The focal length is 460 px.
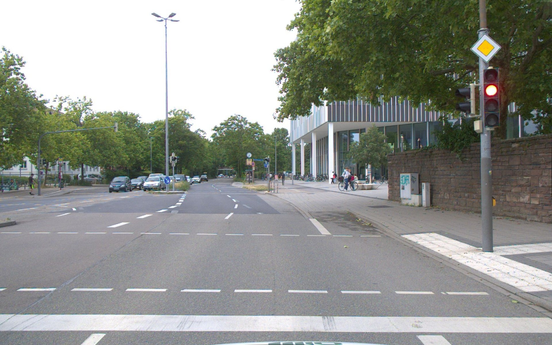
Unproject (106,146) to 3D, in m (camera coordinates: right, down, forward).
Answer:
(-25.58, -3.25, 68.24)

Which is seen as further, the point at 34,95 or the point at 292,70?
the point at 34,95

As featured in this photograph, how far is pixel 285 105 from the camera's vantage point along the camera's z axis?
1931 centimetres

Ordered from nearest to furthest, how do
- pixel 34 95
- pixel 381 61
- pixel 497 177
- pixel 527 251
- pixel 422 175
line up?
1. pixel 527 251
2. pixel 381 61
3. pixel 497 177
4. pixel 422 175
5. pixel 34 95

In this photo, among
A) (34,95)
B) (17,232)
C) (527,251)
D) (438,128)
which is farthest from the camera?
(34,95)

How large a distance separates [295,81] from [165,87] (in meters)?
23.8

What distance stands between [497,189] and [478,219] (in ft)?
5.17

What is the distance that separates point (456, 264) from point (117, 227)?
9.31 metres

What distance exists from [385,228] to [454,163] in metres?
5.79

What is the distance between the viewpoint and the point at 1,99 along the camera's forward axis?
1628 inches

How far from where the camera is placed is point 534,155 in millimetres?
13058

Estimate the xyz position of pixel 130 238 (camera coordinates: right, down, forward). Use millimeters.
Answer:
(-3527, 1539, 10876)

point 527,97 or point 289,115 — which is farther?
point 289,115

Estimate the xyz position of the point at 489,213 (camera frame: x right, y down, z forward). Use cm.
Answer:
(686, 136, 1526)

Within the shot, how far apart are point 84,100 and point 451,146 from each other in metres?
64.6

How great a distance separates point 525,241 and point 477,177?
644cm

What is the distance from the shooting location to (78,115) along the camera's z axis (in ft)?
221

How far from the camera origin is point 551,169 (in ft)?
40.8

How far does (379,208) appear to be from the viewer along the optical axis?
19590mm

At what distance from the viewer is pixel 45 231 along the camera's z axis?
12.4 m

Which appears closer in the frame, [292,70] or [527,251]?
[527,251]

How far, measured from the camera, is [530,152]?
43.5 feet

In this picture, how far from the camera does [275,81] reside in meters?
19.5
